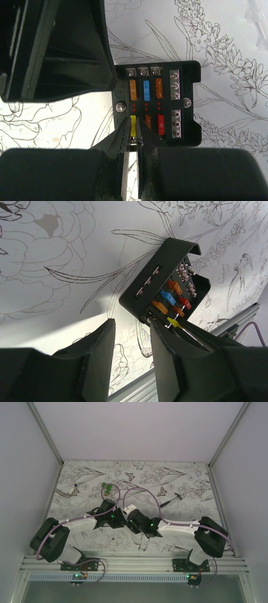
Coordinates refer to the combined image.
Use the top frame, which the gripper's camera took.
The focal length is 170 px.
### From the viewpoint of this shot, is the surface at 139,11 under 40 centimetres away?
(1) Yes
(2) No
1

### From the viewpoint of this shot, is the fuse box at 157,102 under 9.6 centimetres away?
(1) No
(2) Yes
1

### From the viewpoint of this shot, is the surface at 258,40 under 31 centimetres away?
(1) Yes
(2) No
1

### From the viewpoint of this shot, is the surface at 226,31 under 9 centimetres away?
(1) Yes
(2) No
2

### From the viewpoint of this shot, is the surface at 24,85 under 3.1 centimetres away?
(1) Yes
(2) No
2

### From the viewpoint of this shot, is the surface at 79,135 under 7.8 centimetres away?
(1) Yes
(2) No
2

